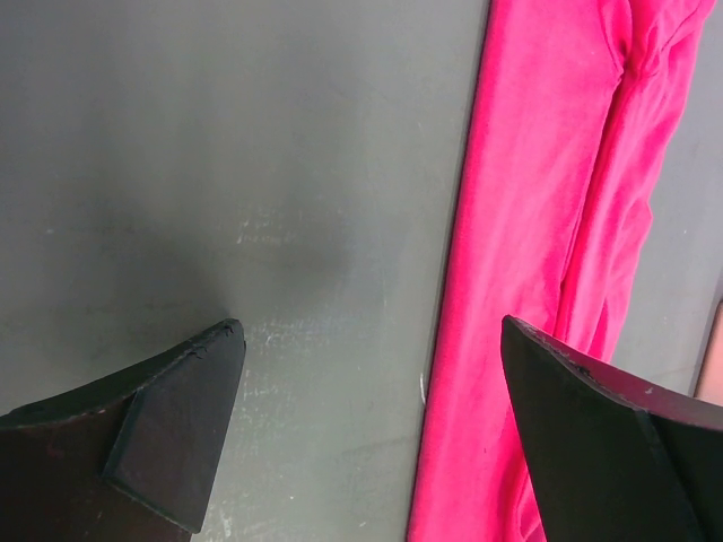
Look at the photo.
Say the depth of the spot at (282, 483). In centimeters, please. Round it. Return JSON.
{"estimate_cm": 18}

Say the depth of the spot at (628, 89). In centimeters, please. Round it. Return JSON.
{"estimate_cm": 26}

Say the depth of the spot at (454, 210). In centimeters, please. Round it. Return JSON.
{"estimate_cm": 21}

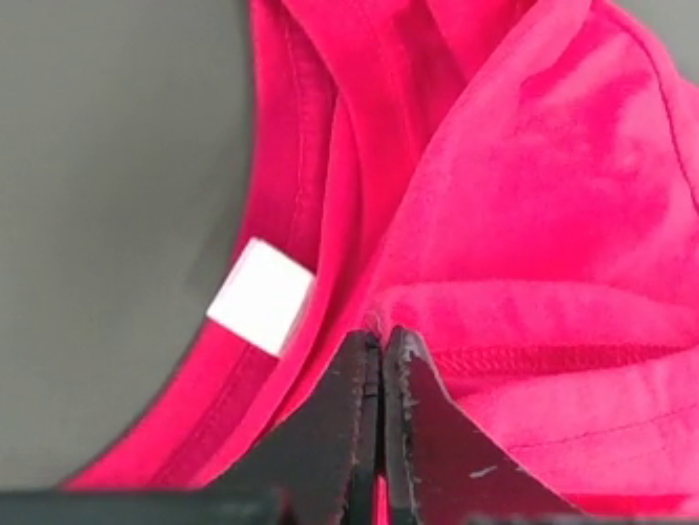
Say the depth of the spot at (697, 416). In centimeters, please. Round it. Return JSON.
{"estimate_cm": 25}

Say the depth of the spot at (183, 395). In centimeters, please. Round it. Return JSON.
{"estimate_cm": 24}

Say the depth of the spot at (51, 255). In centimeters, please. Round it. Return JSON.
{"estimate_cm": 24}

